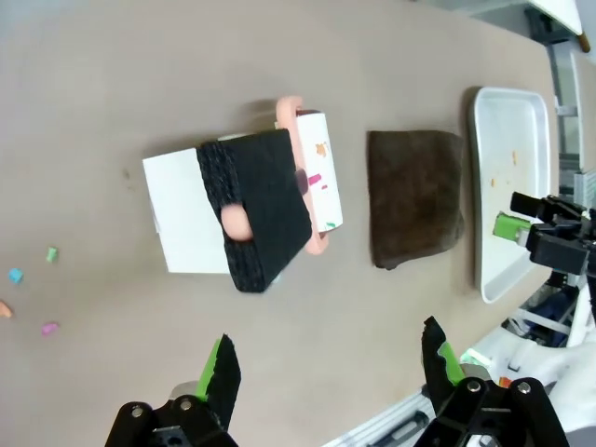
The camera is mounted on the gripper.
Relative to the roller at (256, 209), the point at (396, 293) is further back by 27 cm.
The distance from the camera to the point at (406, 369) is 49 cm.
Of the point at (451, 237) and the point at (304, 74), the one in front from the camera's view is the point at (304, 74).
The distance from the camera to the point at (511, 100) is 51 cm.
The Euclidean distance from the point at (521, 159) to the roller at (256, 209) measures 61 cm.
